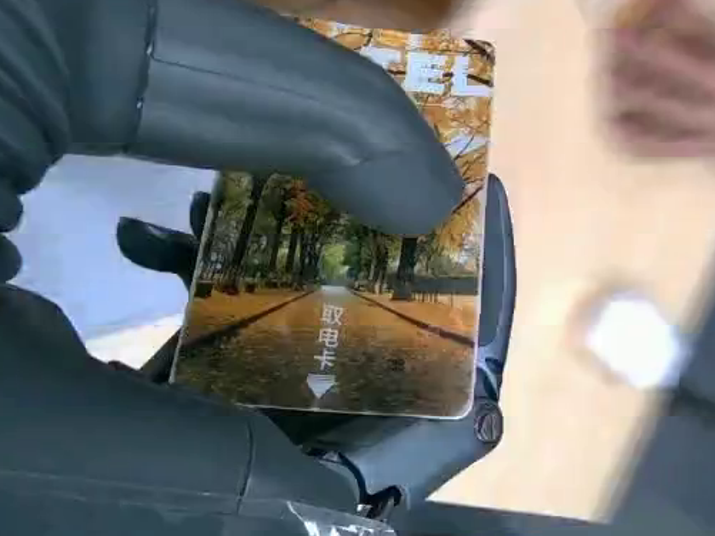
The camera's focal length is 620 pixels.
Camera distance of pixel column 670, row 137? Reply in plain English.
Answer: In camera coordinates, pixel column 670, row 137 has a depth of 17 inches.
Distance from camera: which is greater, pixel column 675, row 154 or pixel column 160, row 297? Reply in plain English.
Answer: Ranking pixel column 675, row 154 and pixel column 160, row 297 by depth, the farther comes out as pixel column 675, row 154.
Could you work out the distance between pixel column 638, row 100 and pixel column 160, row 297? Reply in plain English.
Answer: A string stretched from pixel column 638, row 100 to pixel column 160, row 297 would measure 14 inches.
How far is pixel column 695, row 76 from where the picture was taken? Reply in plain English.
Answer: As far as I can tell, pixel column 695, row 76 is 16 inches from the camera.
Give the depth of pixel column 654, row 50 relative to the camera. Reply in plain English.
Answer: The camera is separated from pixel column 654, row 50 by 16 inches.
